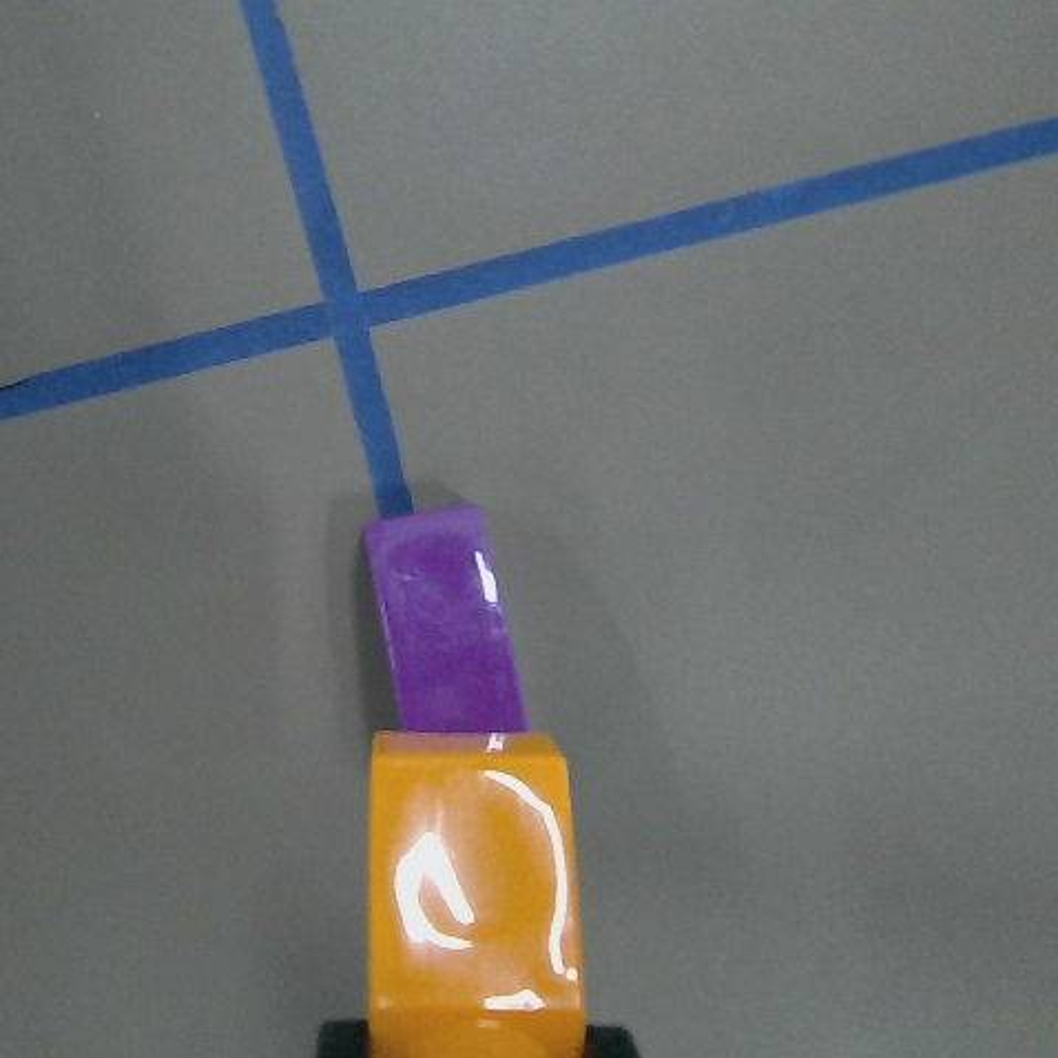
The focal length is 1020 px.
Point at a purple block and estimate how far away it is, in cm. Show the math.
Pixel: (430, 563)
Edges: (385, 639), (504, 614)
Size in pixels = sqrt((504 - 385)^2 + (639 - 614)^2) = 122 px
Real size: about 3.1 cm
Distance from the camera = focal length * real size / size in pixels = 1020 * 3.1 / 122 = 25.9 cm
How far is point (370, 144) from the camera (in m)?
0.28
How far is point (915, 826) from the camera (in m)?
0.30
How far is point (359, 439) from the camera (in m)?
0.29
